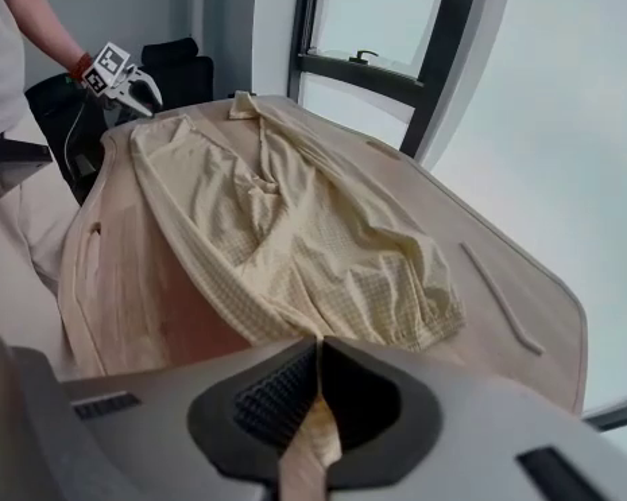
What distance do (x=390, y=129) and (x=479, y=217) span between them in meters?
0.650

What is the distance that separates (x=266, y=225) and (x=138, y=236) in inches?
7.74

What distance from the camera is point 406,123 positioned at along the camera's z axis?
2.401ft

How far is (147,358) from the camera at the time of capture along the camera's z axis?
0.158m

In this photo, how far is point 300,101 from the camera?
3.809ft

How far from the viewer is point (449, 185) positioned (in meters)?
0.725

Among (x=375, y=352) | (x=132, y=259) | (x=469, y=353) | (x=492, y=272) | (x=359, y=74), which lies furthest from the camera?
(x=359, y=74)

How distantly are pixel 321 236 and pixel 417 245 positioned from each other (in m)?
0.126

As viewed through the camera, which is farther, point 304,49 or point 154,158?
point 304,49

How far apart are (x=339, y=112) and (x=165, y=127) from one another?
2.911 ft

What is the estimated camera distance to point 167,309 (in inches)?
7.61

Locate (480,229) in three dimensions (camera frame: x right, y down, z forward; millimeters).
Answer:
(350, -39, 350)

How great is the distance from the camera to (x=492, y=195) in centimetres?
59.5

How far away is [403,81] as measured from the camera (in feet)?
1.966

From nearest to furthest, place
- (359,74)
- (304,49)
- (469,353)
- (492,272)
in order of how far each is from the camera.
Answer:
(469,353) < (492,272) < (359,74) < (304,49)

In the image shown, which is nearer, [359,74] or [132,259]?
[132,259]

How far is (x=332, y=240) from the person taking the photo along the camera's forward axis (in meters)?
0.271

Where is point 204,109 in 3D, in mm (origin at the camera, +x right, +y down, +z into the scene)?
(-419, -525, 613)

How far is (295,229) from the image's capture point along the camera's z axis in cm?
25.8

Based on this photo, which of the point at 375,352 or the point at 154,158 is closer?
the point at 375,352

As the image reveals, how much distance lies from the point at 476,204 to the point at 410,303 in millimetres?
747

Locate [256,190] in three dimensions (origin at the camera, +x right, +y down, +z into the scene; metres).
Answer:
(-0.087, -0.091, 0.296)

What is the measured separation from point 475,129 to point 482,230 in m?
0.502
